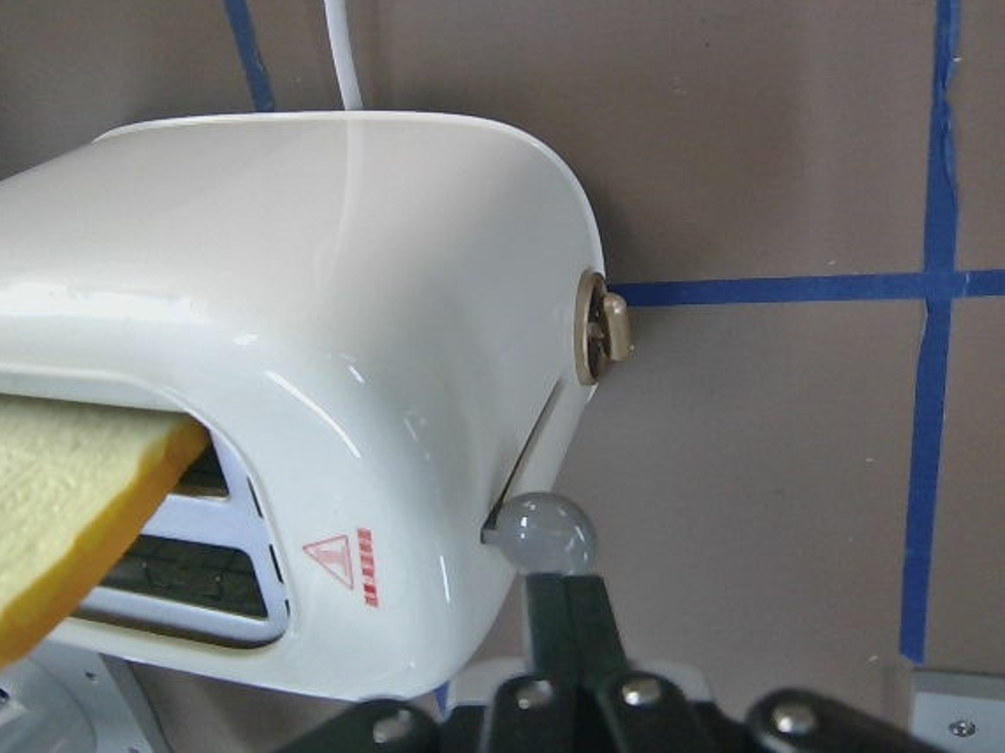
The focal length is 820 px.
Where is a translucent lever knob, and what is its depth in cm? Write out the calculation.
Pixel: (544, 532)
Opposite edges: (483, 533), (594, 533)
Apparent size = 594 - 483 = 111 px
True size ~ 2.6 cm
Depth = focal length * true size / apparent size = 820 * 2.6 / 111 = 19.2 cm
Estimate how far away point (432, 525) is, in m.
0.18
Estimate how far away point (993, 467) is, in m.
0.31
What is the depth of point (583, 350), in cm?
26.1
